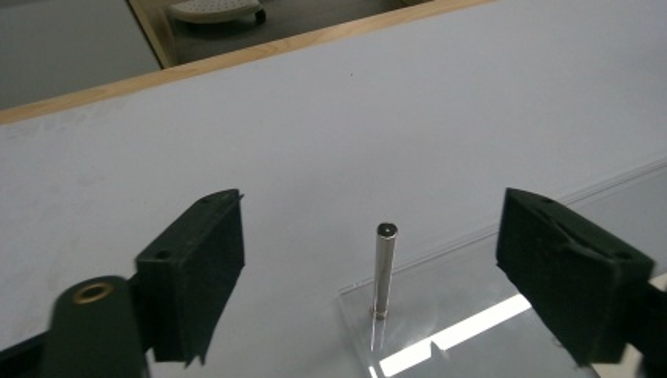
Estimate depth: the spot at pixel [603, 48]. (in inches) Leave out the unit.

10.7

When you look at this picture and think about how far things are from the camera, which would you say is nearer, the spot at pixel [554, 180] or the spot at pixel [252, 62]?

spot at pixel [554, 180]

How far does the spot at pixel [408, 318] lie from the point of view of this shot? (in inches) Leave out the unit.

5.9

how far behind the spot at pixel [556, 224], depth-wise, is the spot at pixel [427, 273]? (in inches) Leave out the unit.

3.4

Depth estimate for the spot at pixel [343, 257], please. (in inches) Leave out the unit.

6.8

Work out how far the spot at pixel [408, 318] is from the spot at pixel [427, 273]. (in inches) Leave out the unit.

1.0

